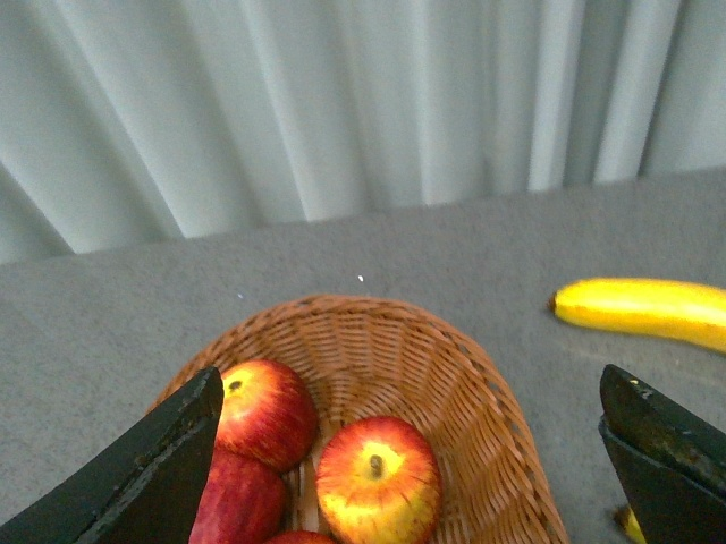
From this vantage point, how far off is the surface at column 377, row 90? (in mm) 467mm
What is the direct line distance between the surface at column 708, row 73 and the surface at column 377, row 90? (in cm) 32.4cm
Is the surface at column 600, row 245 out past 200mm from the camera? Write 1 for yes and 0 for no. 1
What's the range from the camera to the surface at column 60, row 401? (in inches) 15.7in
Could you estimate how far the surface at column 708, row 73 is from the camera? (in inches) 17.3in
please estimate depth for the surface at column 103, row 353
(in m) 0.436m
